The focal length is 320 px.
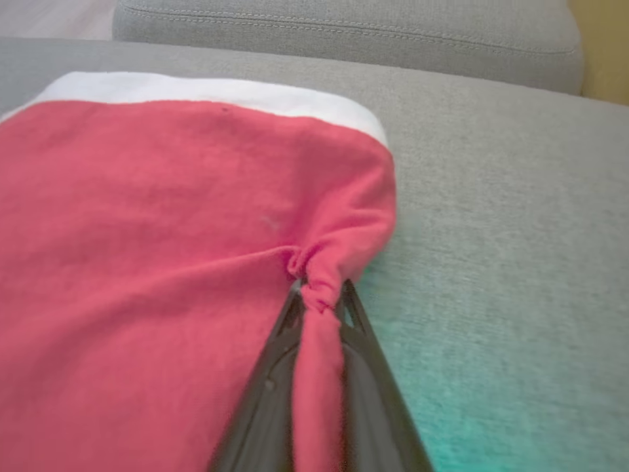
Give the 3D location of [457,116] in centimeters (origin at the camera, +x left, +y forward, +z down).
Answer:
(-8.1, 18.8, -6.8)

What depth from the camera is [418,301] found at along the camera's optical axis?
0.11m

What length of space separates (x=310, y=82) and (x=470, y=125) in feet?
0.32

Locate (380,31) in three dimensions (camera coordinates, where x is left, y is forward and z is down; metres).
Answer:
(-0.066, 0.339, -0.205)

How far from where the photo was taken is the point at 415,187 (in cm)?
14.8

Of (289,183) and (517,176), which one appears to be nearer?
(289,183)

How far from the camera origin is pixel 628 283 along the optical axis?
12.4 centimetres

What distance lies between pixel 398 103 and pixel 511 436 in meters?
0.17

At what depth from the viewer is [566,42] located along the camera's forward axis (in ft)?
1.15

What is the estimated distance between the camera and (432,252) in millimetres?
127

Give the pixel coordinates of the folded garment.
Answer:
[114,249]

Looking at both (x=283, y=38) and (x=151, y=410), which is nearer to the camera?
(x=151, y=410)

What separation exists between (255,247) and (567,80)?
425 mm

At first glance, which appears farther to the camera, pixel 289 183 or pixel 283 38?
pixel 283 38

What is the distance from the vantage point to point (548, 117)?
7.67 inches

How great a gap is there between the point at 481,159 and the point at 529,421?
0.12 meters

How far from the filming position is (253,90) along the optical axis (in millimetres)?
148

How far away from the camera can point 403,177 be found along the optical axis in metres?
0.15
